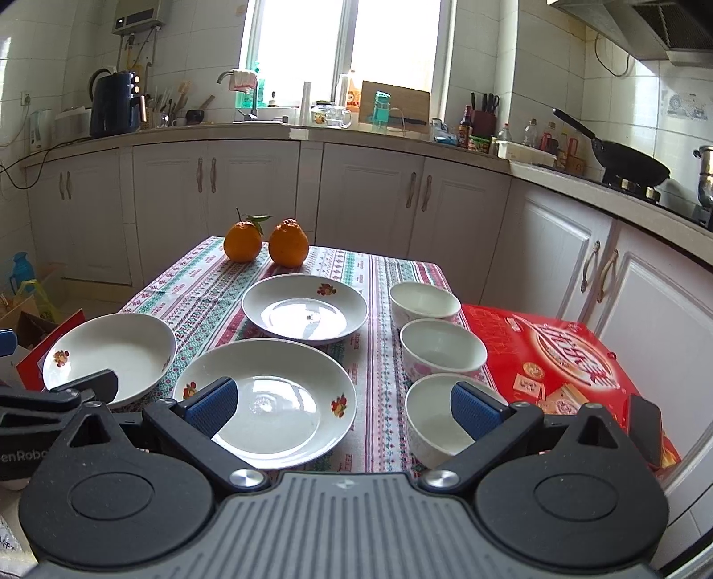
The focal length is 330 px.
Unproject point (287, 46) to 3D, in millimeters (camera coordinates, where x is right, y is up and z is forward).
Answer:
(-317, 1428, 1394)

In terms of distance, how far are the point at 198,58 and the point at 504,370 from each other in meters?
1.97

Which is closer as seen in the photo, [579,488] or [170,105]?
[579,488]

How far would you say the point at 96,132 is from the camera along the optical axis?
103.8cm

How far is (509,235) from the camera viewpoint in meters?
1.19

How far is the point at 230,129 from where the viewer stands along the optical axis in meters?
1.07

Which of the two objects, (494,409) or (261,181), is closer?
(494,409)

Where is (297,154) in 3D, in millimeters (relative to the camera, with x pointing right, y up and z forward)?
(-179, 573, 1154)

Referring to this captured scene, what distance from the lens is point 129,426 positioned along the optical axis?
73 millimetres

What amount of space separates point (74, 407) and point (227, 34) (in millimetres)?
1961

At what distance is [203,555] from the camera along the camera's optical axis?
0.117 feet

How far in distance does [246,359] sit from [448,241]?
1133mm

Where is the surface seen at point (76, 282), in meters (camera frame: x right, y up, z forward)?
(-1.489, 0.130, 1.393)

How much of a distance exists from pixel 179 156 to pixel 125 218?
41.4cm

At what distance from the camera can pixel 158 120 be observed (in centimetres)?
125.3

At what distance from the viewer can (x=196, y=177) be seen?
118.4 cm

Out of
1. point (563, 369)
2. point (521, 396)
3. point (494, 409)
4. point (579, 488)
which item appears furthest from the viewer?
point (563, 369)

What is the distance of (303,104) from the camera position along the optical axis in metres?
1.42

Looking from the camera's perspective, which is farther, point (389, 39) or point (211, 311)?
point (389, 39)

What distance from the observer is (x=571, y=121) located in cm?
71.9

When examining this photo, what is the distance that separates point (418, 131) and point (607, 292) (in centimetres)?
120.3

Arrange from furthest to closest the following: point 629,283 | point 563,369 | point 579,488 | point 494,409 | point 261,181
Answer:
1. point 261,181
2. point 629,283
3. point 563,369
4. point 494,409
5. point 579,488

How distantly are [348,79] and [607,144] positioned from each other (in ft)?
4.04
